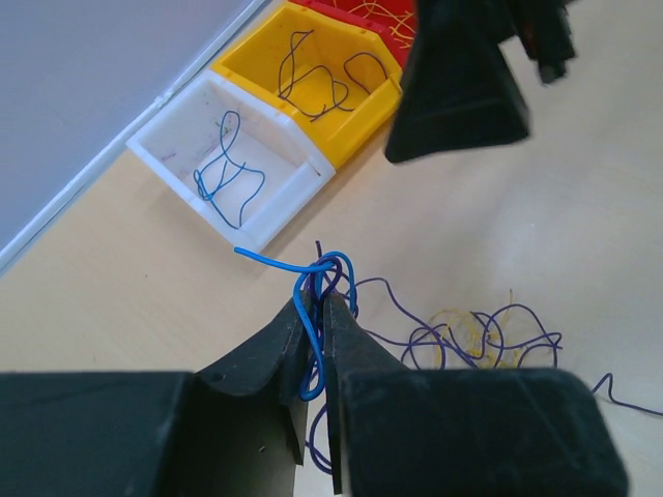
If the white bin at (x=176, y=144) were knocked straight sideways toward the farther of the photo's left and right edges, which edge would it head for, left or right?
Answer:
right
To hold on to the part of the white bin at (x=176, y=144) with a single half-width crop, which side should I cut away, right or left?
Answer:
right
